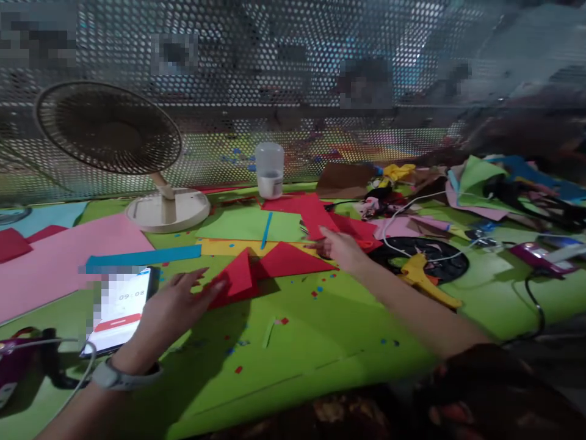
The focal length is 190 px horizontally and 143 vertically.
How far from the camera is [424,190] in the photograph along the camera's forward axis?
63.8 centimetres

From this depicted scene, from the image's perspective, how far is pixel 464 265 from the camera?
430 millimetres

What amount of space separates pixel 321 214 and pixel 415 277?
261 millimetres

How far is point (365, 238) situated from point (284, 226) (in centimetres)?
20.4

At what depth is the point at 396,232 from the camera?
0.501m

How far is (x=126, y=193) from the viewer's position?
556 millimetres

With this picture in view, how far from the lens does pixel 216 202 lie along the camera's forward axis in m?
0.565

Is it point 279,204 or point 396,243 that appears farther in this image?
point 279,204

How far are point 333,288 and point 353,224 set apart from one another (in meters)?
0.228

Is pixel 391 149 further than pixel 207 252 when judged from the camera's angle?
Yes

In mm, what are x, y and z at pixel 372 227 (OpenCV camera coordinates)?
(213, 27, 513)

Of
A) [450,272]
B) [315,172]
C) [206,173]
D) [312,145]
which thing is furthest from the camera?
[312,145]

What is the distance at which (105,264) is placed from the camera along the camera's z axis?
0.393 meters

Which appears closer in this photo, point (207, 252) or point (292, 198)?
point (207, 252)

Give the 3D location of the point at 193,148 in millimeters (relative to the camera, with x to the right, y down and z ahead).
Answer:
(-422, -403, 829)

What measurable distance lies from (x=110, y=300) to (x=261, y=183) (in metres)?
0.433

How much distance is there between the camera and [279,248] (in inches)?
17.24

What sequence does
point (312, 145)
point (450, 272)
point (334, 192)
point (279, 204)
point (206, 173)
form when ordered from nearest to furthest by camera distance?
point (450, 272)
point (279, 204)
point (334, 192)
point (206, 173)
point (312, 145)

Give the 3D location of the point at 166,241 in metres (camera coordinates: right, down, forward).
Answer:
(-0.292, 0.068, 0.451)

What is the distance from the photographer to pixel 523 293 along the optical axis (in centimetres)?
38.4

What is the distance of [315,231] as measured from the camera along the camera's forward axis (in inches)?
16.08

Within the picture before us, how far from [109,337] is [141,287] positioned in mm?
95

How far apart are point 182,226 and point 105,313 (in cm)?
23.7
